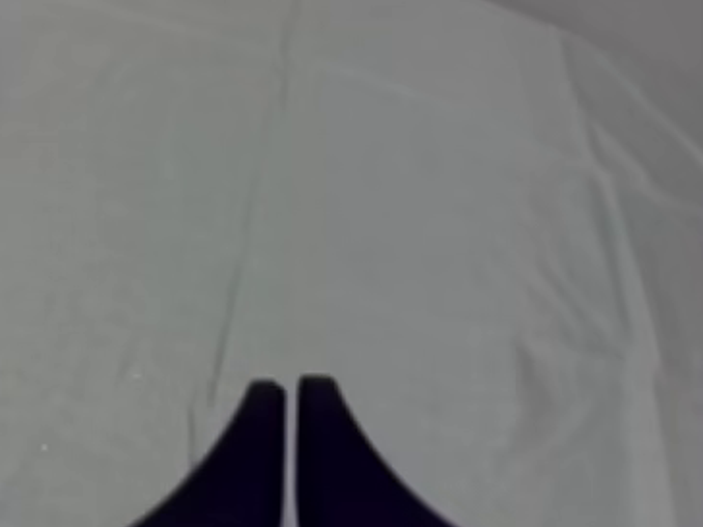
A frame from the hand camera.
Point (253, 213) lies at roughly 0.371 metres from the camera.
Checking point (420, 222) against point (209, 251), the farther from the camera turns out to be point (420, 222).
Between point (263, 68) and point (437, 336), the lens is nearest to point (437, 336).
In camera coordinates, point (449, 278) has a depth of 0.378 metres.
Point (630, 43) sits 0.624 metres from the camera.
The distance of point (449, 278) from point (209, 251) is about 0.120 metres.
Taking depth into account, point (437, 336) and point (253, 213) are 0.108 metres apart.
